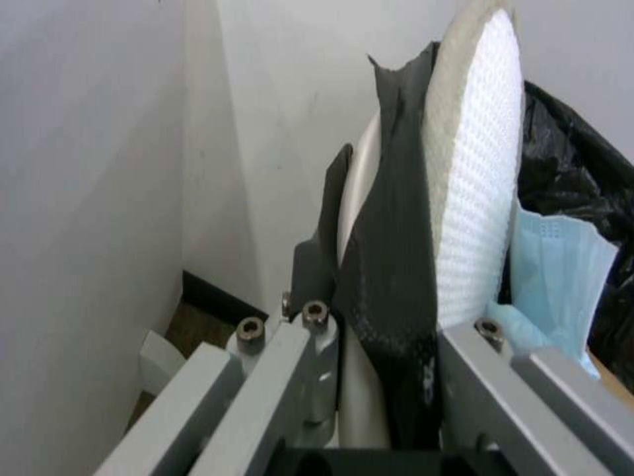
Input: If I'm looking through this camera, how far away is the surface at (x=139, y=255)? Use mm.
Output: The camera is 265 millimeters from the surface at (x=139, y=255).
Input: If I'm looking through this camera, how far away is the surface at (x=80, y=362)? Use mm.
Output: The camera is 220 millimeters from the surface at (x=80, y=362).
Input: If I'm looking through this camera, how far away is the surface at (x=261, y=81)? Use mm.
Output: The camera is 256 millimeters from the surface at (x=261, y=81).
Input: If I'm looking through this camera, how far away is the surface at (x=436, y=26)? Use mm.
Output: The camera is 203 millimeters from the surface at (x=436, y=26).
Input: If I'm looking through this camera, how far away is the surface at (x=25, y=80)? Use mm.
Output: The camera is 114 millimeters from the surface at (x=25, y=80).
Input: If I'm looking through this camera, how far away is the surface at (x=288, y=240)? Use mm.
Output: The camera is 362 millimeters from the surface at (x=288, y=240).
